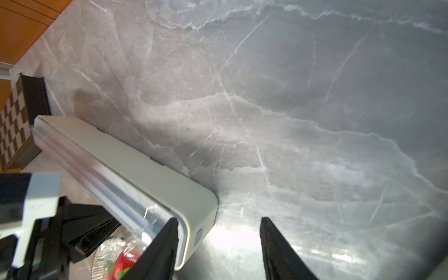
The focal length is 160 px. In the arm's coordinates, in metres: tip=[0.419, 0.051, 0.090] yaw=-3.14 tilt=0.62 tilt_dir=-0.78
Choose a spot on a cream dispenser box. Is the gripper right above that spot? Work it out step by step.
Cream dispenser box: at (155, 179)
Where the gripper would land: (254, 185)
Offset right in the image ≈ -0.106 m
Offset up in the image ≈ 0.001 m
Image right, in the arm's axes = (cos(yaw), sin(yaw)) = (cos(-3.14), sin(-3.14)) = (-1.000, -0.002)
Image up, in the arm's axes = (-sin(yaw), cos(yaw)) = (0.002, -1.000)
Move = offset right × image right + offset up × image up = -0.106 × (-1.000, -0.002) + 0.001 × (0.002, -1.000) = (0.106, -0.001) m
Target = tip + move = (0.419, 0.051) + (0.106, -0.001) = (0.525, 0.050) m
Length of the move = √(0.106² + (-0.001)²) = 0.106 m
Lined up (within 0.02 m)? 0.106 ≥ 0.02, so no
